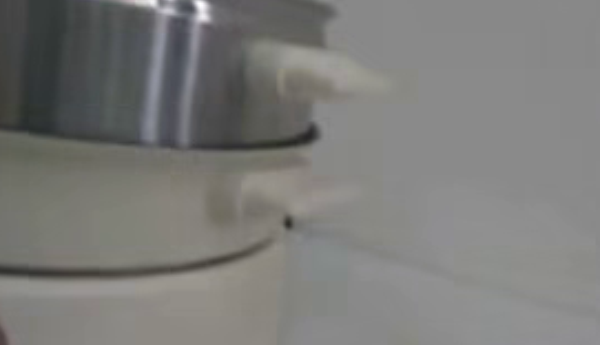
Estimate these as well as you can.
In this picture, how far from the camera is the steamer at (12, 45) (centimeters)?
29.8 cm

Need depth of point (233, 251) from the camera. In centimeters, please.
38.0 cm

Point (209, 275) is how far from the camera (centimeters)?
37.0 cm

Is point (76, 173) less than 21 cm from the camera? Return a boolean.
false

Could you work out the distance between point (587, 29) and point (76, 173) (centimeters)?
46.5 cm

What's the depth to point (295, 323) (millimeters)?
533 mm

